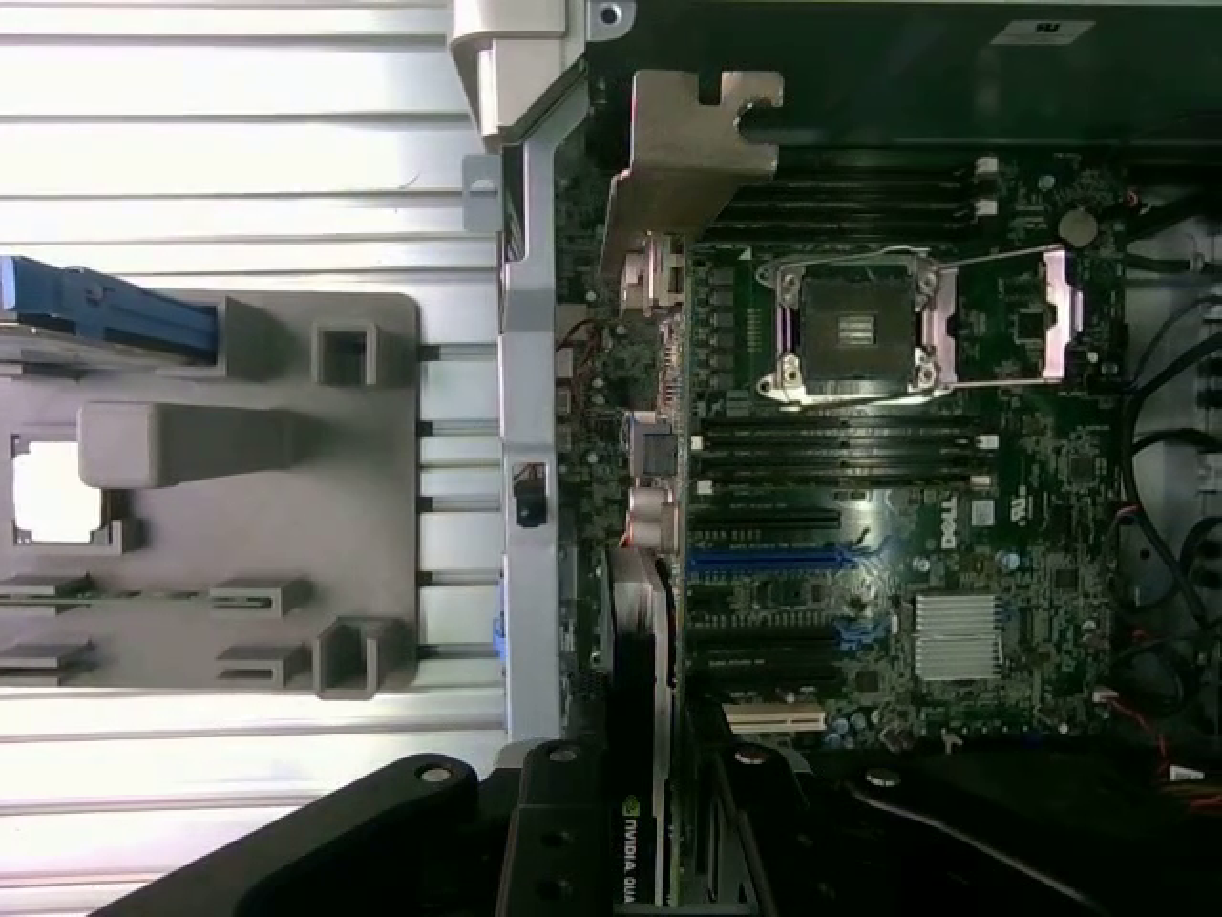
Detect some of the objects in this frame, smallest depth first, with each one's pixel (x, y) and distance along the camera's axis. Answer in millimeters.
- metal bracket: [527, 339], 228 mm
- metal bracket: [482, 174], 240 mm
- metal bracket: [1062, 295], 327 mm
- silver heatsink: [957, 637], 386 mm
- green computer motherboard: [936, 570], 389 mm

